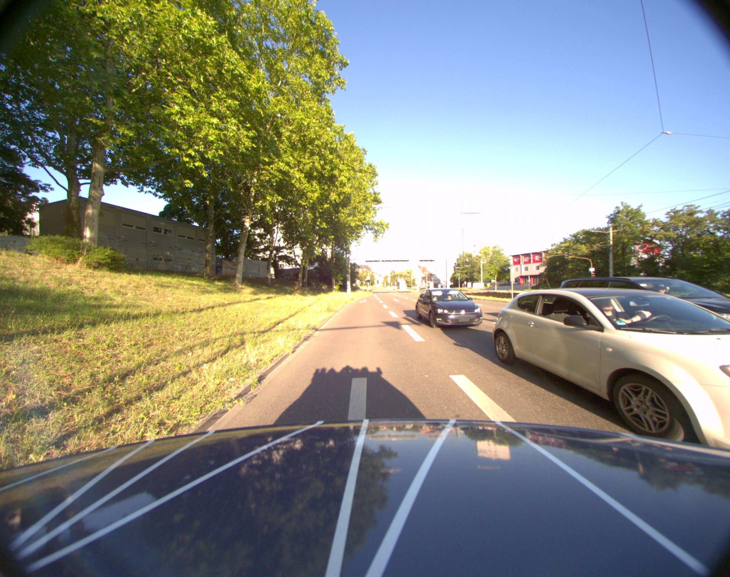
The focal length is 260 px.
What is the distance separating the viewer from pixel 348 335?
9.12 meters

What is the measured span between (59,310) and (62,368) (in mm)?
3472

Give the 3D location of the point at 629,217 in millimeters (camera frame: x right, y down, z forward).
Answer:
(44252, -12387, 43099)

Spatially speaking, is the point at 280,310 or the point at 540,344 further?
the point at 280,310

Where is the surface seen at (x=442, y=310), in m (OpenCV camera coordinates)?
(2.68, 0.66, 8.97)

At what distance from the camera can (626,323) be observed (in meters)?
3.90

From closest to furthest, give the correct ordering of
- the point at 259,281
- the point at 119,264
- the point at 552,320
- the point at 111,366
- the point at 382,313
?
1. the point at 552,320
2. the point at 111,366
3. the point at 119,264
4. the point at 382,313
5. the point at 259,281

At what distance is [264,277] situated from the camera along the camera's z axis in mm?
39685

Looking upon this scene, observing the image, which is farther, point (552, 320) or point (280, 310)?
point (280, 310)

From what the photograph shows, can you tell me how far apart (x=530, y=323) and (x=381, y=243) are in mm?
36708

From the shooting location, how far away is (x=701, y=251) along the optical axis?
3802 cm

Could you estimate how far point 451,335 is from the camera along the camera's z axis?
8504 mm

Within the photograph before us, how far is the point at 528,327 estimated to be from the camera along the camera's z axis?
419cm

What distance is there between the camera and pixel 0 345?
4357 millimetres

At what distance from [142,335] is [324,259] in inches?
1771

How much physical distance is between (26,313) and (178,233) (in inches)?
1045

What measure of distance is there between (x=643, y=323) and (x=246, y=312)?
1264cm

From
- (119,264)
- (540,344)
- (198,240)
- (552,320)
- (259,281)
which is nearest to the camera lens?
(540,344)

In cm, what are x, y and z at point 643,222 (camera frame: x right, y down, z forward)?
(4551, -1125, 4211)

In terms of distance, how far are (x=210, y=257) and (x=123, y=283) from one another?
57.9 ft

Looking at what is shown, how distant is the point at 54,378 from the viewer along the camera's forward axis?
12.8 ft

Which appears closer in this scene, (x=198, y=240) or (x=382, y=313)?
(x=382, y=313)

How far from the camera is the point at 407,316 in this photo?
46.3ft
